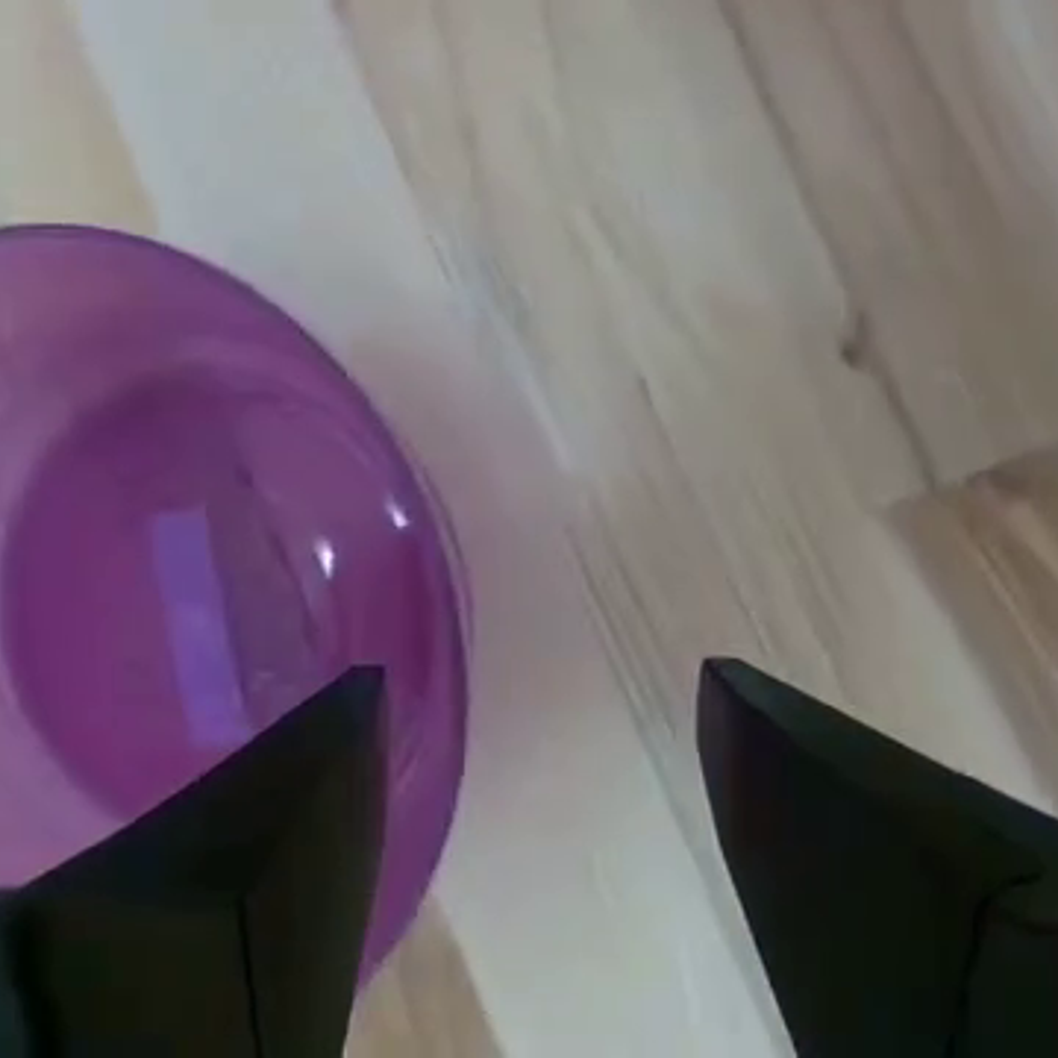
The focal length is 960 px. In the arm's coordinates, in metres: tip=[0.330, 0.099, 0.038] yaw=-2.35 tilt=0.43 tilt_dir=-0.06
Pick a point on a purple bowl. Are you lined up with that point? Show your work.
Purple bowl: at (77, 574)
Spot straight below the gripper: (594, 649)
Offset right in the image ≈ -0.094 m
Offset up in the image ≈ 0.011 m
Image right, in the arm's axes = (cos(yaw), sin(yaw)) = (cos(-2.35), sin(-2.35)) = (-0.703, -0.711)
Image up, in the arm's axes = (-sin(yaw), cos(yaw)) = (0.711, -0.703)
Move = offset right × image right + offset up × image up = -0.094 × (-0.703, -0.711) + 0.011 × (0.711, -0.703) = (0.074, 0.059) m
New position = tip + move = (0.330, 0.099) + (0.074, 0.059) = (0.404, 0.158) m
Distance to move = √(0.074² + 0.059²) = 0.095 m
Lined up (within 0.02 m)? 0.095 ≥ 0.02, so no
